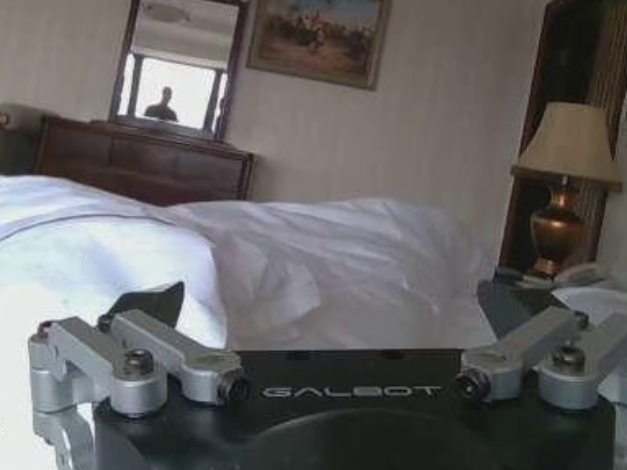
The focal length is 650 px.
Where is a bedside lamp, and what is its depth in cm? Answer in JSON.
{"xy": [568, 146], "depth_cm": 255.2}
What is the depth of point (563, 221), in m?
2.583
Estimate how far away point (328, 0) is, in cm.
395.0
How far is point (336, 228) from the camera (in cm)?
122.0
